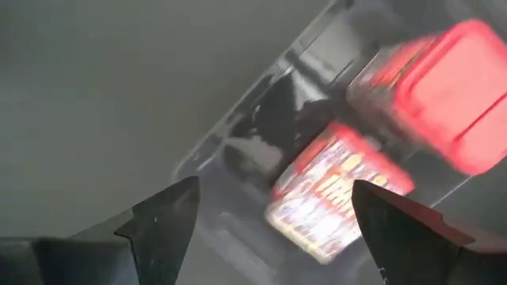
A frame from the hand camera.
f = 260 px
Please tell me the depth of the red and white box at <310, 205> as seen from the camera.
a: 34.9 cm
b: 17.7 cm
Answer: b
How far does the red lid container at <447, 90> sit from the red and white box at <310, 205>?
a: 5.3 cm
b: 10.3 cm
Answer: b
